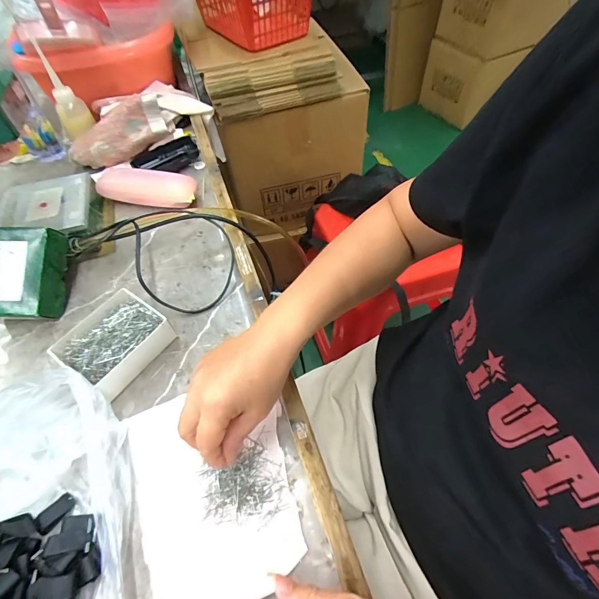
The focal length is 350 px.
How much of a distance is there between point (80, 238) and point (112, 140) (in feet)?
0.675

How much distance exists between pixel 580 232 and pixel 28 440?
459 mm

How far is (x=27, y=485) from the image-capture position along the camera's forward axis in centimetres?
31.6

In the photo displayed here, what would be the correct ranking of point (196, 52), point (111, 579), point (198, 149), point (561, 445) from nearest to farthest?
1. point (561, 445)
2. point (111, 579)
3. point (198, 149)
4. point (196, 52)

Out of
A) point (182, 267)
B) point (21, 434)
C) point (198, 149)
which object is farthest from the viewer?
point (198, 149)

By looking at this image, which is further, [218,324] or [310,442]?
[218,324]

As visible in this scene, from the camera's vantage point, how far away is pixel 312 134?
29.20 inches

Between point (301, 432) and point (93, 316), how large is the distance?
0.264 m

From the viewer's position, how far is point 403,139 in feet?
5.399

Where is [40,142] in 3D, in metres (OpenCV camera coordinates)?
(-0.463, -0.280, 0.628)

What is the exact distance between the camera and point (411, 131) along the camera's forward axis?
5.435 feet

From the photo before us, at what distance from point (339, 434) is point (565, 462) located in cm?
25.3

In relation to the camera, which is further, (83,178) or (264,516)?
(83,178)

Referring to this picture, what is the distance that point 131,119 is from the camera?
564 millimetres

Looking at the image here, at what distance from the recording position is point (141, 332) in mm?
380

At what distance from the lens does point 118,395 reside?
377 mm

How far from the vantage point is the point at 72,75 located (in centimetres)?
58.3

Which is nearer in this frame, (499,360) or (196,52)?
(499,360)

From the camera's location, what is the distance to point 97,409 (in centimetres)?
33.5

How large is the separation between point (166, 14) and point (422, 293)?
0.682 m

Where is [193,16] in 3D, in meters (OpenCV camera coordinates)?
(-0.203, -0.542, 0.673)

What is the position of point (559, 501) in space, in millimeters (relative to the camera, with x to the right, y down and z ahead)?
(140, 109, 190)

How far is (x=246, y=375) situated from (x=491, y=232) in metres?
0.208
